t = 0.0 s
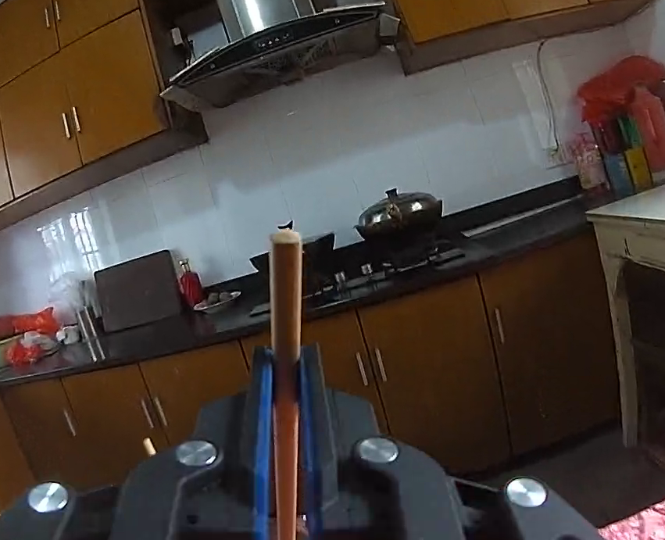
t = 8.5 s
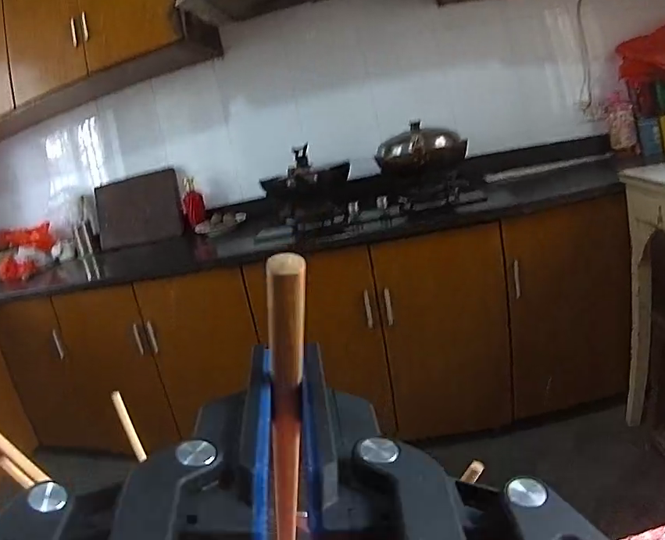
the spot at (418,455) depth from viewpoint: 0.08 metres
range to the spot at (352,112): 1.79 metres
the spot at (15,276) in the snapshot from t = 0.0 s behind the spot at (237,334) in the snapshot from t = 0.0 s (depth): 0.71 metres
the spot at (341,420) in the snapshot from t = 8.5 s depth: 0.10 metres
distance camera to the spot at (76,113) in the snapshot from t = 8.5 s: 1.93 metres
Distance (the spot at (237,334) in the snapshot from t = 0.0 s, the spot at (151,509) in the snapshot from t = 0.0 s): 1.44 metres
